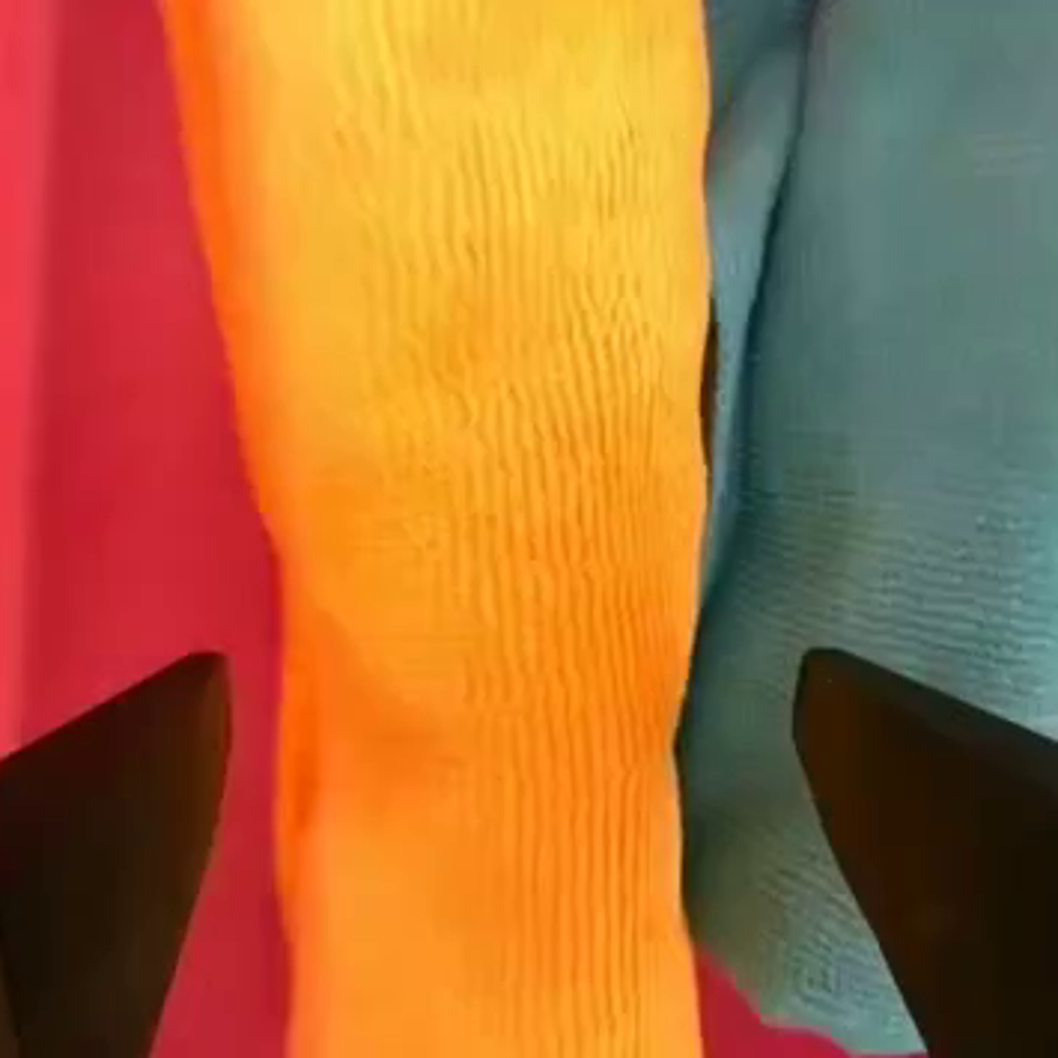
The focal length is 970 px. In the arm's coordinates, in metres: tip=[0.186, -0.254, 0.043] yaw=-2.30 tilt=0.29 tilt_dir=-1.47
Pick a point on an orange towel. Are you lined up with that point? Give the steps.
Orange towel: pixel (475, 526)
Going straight down, the gripper lands at: (499, 702)
Offset right in the picture ≈ -0.006 m
Offset up in the picture ≈ 0.022 m
Picture right, in the arm's axes = (cos(yaw), sin(yaw)) = (cos(-2.30), sin(-2.30)) = (-0.666, -0.746)
Picture up, in the arm's axes = (-sin(yaw), cos(yaw)) = (0.746, -0.666)
Move = offset right × picture right + offset up × picture up = -0.006 × (-0.666, -0.746) + 0.022 × (0.746, -0.666) = (0.020, -0.010) m
Target = tip + move = (0.186, -0.254) + (0.020, -0.010) = (0.206, -0.264) m
Length of the move = √(0.020² + (-0.010)²) = 0.022 m
Lined up (within 0.02 m)? 0.022 ≥ 0.02, so no
